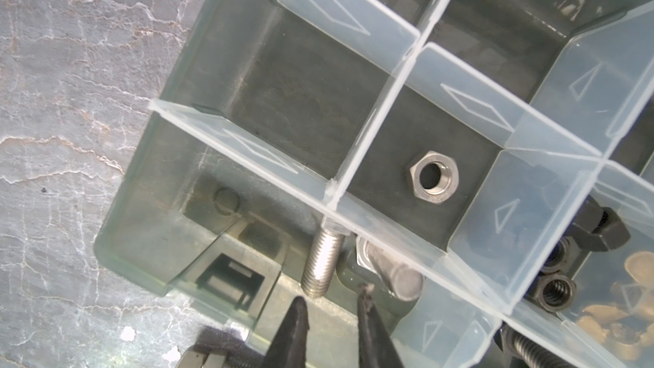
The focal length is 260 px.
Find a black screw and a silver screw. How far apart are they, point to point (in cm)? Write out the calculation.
Black screw: pixel (541, 367), depth: about 12.3 cm
Silver screw: pixel (320, 261), depth: about 13.1 cm
Gap across the image: about 11.4 cm
Depth gap = 13.1 - 12.3 = 0.8 cm
Total distance = sqrt(gap across the image^2 + depth gap^2) = sqrt(11.4^2 + 0.8^2) = 11.4 cm
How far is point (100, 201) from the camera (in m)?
0.153
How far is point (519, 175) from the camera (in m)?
0.120
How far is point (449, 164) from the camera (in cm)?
13.3
